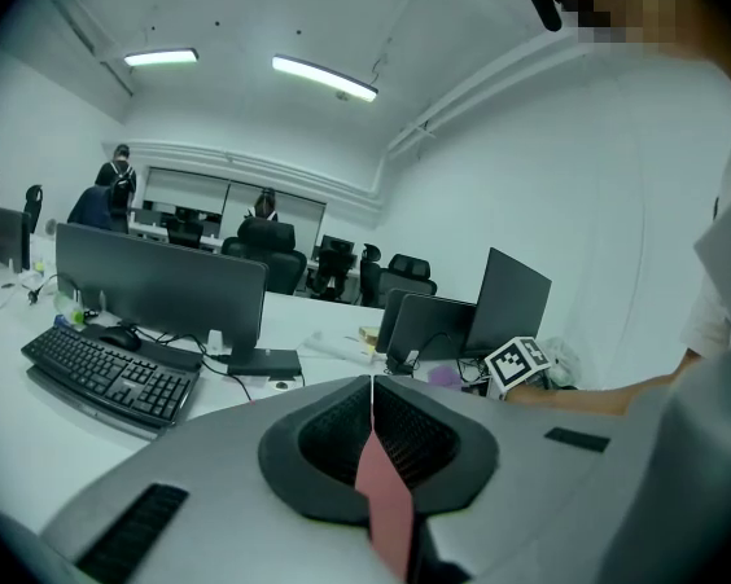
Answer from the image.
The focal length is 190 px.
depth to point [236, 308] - 17.9 inches
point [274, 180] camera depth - 110.4 inches
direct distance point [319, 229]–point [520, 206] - 120.9 inches
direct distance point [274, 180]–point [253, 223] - 96.0 inches
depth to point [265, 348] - 19.9 inches
